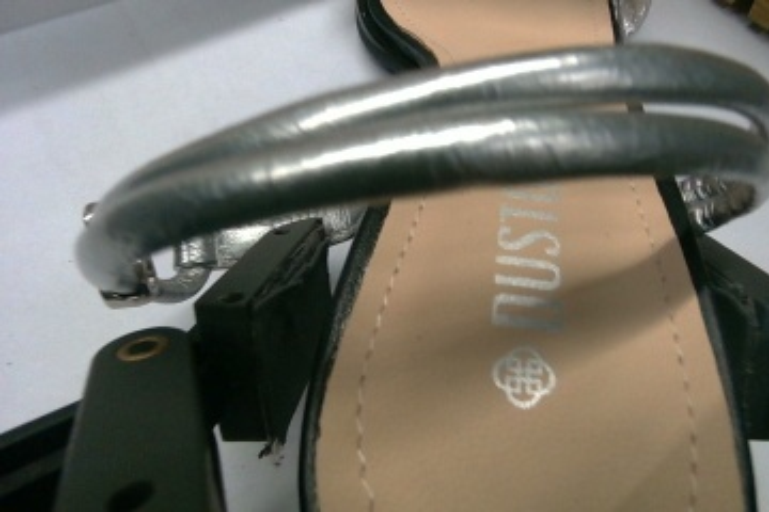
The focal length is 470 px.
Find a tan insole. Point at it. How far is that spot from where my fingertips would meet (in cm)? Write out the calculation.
Where the fingertips would meet: pixel (494, 264), depth ~ 11.2 cm
Tan insole: pixel (524, 397), depth ~ 5.6 cm
Ahead = object depth - fingertip depth = 5.6 - 11.2 = -5.6 cm
Right of the fingertips ~ -0.1 cm
Down from the fingertips ~ 1.5 cm
Straight-line distance = sqrt(ahead**2 + right**2 + down**2) = sqrt((-5.6)**2 + (-0.1)**2 + 1.5**2) = 5.8 cm
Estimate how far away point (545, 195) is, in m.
0.072
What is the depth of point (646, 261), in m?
0.066
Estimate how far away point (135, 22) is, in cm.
15.9
